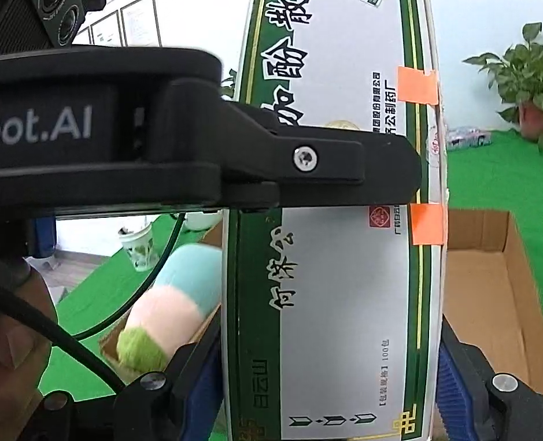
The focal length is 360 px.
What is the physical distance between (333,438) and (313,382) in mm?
21

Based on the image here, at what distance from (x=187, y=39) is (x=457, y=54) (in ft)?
3.609

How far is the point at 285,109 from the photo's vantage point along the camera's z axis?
0.099 m

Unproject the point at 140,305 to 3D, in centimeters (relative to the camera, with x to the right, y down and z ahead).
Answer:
(-14.2, 8.9, 35.3)

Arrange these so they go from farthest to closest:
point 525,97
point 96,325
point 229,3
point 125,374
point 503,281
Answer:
point 229,3, point 525,97, point 96,325, point 503,281, point 125,374

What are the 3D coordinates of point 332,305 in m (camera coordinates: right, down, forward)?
(0.016, 0.024, 0.095)

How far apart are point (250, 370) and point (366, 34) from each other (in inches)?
4.29

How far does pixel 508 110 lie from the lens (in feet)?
3.271

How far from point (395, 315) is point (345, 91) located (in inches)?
2.66

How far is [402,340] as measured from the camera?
0.094m

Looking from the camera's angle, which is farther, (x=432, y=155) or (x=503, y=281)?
(x=503, y=281)

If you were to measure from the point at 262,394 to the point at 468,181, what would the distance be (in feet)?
2.533

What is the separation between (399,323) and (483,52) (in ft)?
4.100

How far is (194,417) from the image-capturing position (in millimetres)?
75

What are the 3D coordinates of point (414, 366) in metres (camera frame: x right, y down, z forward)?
(0.041, 0.044, 0.093)

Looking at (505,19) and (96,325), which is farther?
(505,19)

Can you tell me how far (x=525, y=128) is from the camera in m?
0.890

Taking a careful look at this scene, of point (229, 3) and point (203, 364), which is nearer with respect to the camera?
point (203, 364)

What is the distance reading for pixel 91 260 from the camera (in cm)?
246.7

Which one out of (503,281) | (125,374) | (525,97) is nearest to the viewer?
(125,374)

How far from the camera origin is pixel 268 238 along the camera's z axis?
98 millimetres

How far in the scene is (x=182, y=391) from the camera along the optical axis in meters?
0.079

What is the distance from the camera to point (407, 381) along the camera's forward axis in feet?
0.306
